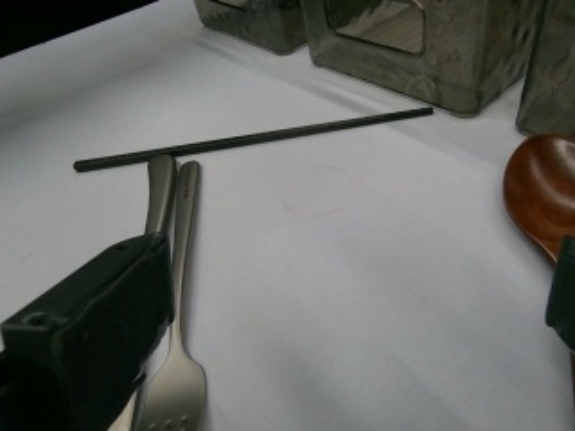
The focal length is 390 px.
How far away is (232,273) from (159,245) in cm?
10.4

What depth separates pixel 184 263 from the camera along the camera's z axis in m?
0.190

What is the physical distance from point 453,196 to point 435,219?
0.70 inches

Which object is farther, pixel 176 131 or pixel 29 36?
pixel 29 36

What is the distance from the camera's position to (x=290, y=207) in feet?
0.677

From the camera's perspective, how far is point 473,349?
0.134 metres

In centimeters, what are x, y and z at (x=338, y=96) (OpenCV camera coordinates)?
(3.7, -8.4, 27.4)

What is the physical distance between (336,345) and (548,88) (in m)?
0.160

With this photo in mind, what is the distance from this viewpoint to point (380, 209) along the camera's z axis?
19.1cm

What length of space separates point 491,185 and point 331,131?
0.334ft

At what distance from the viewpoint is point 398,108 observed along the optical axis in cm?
24.7

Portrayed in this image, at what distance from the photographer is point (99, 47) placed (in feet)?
1.488

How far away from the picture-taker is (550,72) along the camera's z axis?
0.176m

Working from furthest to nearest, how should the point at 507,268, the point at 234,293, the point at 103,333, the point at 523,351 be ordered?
1. the point at 234,293
2. the point at 507,268
3. the point at 523,351
4. the point at 103,333

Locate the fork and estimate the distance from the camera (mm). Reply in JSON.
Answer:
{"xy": [176, 360], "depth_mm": 159}

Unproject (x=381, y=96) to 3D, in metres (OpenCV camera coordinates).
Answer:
(0.064, -0.081, 0.261)

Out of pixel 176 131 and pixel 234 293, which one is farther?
pixel 176 131

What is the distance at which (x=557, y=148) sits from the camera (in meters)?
0.167
